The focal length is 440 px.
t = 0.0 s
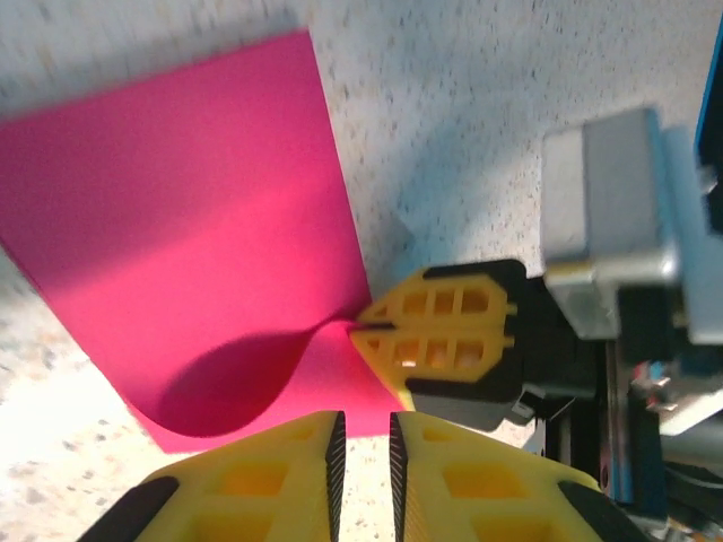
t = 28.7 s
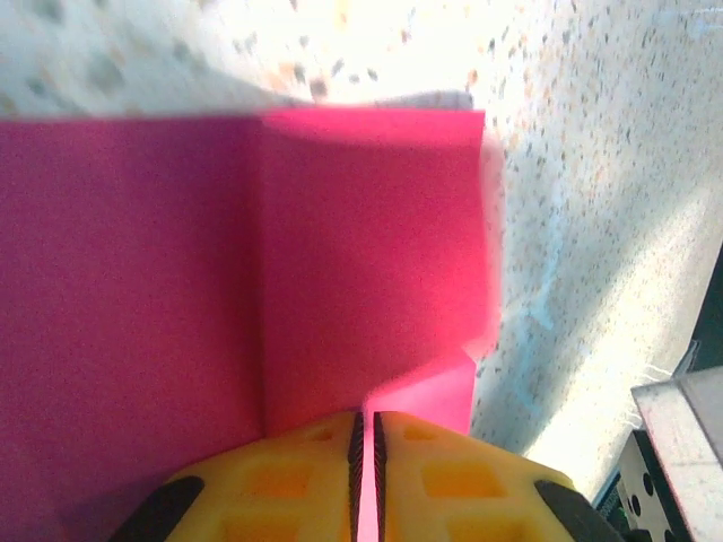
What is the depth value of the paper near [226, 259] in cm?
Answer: 6.4 cm
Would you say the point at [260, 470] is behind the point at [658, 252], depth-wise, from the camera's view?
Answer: no
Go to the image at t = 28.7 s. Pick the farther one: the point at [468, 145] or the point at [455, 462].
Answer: the point at [468, 145]
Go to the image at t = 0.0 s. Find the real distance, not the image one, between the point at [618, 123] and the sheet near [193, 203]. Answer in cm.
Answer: 10.9 cm
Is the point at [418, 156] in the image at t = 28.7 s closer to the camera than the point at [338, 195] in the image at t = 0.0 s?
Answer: yes
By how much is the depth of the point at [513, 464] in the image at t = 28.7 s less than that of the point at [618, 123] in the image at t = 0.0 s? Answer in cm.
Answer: 2.8 cm
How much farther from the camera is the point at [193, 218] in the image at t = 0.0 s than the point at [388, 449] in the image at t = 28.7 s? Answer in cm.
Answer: 5.5 cm
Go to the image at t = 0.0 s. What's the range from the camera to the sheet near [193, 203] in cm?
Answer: 12.5 cm
